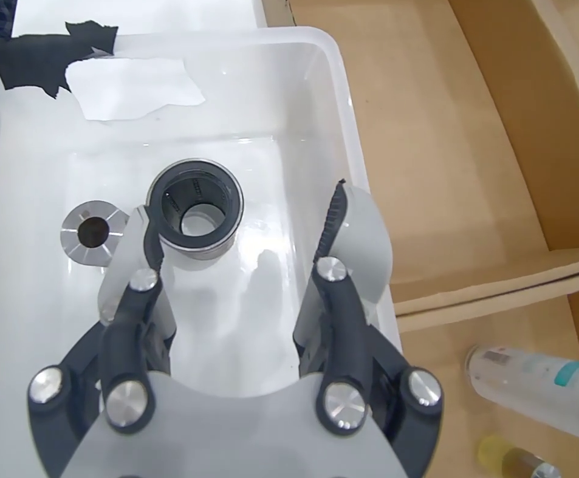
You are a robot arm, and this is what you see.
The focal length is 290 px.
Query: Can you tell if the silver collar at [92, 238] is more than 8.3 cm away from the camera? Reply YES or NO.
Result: YES
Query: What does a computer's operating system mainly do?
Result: Manages hardware and runs programs
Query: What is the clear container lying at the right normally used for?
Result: Holding liquids
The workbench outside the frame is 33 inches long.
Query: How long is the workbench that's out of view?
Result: 33 inches
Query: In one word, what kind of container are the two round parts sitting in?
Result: Bin
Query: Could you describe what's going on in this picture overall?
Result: A two-fingered gripper is reaching over a white plastic bin that holds two ring-shaped parts, one a silver piece and the other lined in black. To the right are cardboard boxes, with a clear bottle lying in the lower one. Scraps of black and white material sit on the bin's upper left edge.
